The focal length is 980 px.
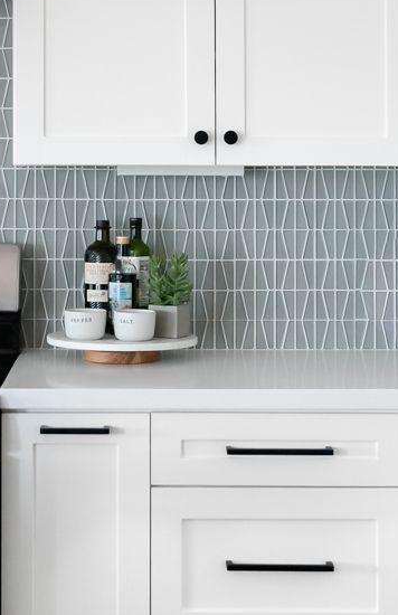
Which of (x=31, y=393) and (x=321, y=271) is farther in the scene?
(x=321, y=271)

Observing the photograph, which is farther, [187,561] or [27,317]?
[27,317]

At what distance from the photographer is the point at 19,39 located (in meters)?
2.22

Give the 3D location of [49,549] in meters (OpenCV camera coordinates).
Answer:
(-0.31, 0.50, 2.04)

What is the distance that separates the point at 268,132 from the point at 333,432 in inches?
27.9

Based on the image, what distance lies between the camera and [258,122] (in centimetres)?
227

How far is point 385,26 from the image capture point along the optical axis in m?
2.25

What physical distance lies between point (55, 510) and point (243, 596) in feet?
1.40

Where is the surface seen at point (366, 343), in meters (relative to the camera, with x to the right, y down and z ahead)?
(0.44, 0.10, 2.62)

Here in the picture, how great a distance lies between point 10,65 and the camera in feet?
8.33

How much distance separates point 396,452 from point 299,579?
0.33m

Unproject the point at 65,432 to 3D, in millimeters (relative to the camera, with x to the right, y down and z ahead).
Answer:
(-275, 256, 2032)

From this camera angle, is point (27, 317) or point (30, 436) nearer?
point (30, 436)

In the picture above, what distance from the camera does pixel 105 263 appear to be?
7.89 ft

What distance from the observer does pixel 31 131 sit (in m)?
2.25

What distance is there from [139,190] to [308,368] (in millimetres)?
663

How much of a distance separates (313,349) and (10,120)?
1.00 m

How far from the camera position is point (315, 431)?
2049mm

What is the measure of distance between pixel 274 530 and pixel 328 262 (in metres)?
0.82

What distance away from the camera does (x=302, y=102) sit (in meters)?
2.26

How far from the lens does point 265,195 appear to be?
8.49 feet
